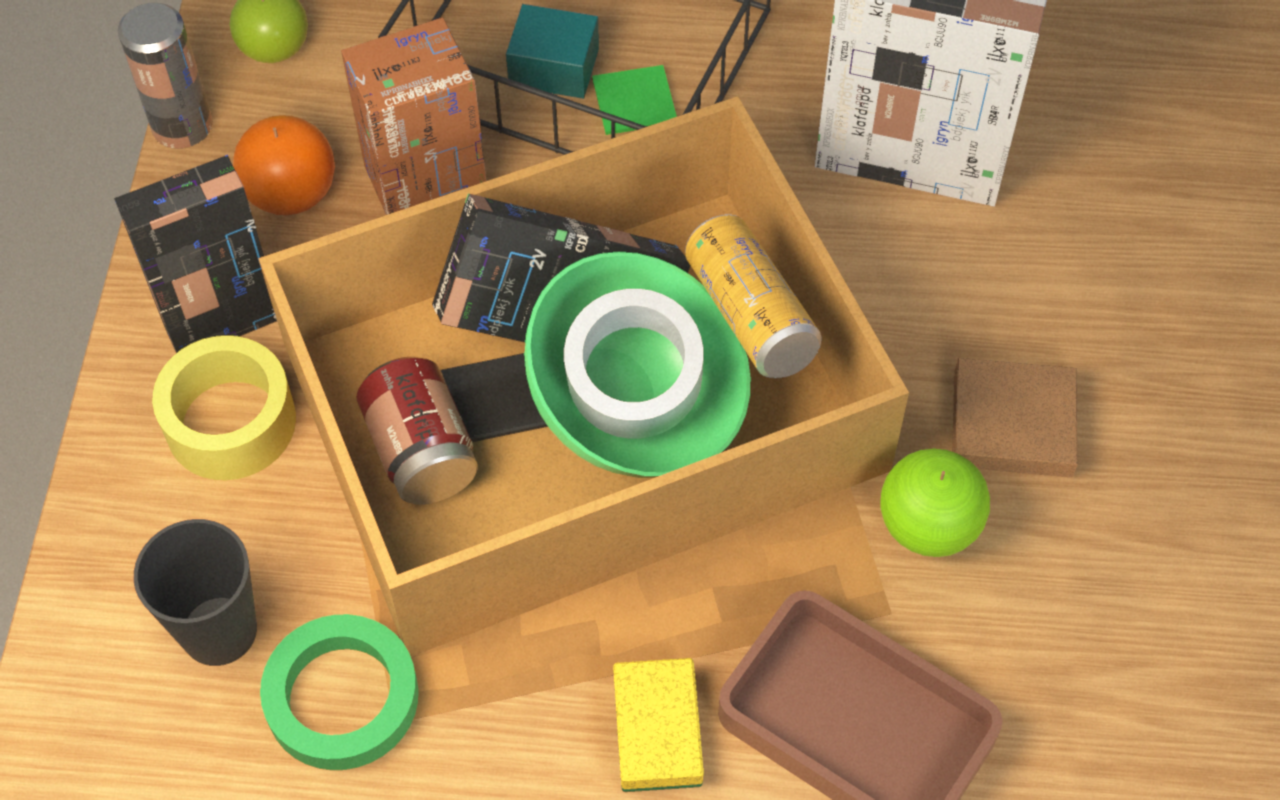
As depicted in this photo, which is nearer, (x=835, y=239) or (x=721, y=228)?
(x=721, y=228)

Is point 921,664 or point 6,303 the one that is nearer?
point 921,664

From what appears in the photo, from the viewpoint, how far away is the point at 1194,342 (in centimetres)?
159.1

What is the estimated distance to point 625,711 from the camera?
1.40 metres

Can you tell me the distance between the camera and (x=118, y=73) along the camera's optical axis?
9.156 ft

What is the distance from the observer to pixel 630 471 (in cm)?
141.6

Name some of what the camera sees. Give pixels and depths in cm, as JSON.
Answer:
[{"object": "can", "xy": [752, 296], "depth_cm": 143.8}]

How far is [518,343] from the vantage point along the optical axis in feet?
5.21

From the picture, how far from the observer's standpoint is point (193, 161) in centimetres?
168.7

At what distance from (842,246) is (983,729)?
436mm

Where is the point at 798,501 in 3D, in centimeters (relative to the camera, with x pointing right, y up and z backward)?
(12.2, -7.8, -150.7)

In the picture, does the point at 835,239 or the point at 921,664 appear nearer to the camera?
the point at 921,664

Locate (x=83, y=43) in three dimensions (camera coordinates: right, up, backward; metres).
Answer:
(-0.800, 0.513, -2.819)

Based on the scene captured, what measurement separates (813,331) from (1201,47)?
56.1cm

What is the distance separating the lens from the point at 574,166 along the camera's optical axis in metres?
1.54

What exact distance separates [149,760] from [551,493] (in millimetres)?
357

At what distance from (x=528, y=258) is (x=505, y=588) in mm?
251

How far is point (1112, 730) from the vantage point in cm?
142.3
